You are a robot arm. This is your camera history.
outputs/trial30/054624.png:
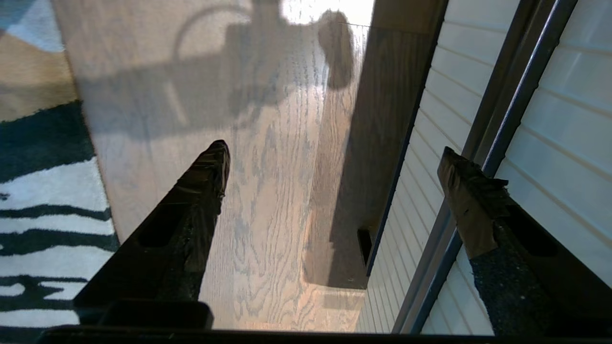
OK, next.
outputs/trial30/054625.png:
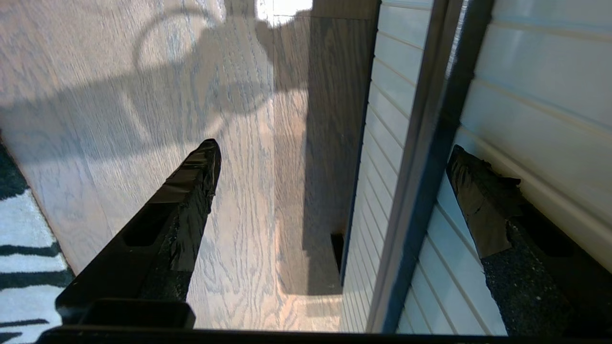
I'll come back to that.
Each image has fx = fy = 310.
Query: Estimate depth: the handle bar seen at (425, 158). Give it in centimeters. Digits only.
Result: 14
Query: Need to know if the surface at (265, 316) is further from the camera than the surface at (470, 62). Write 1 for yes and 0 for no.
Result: 1
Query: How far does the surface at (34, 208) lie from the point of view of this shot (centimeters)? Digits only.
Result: 44
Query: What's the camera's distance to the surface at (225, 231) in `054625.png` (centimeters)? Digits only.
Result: 49
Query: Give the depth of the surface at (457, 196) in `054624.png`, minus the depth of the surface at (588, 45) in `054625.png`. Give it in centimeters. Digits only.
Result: 4
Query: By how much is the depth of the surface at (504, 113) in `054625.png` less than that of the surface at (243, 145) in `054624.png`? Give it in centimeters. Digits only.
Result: 36
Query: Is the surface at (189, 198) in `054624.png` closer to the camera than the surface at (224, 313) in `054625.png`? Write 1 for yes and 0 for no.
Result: 1
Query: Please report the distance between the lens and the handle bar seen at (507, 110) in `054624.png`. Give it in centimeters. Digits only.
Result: 17
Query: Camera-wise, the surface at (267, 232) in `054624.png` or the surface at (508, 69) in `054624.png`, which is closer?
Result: surface at (508, 69) in `054624.png`
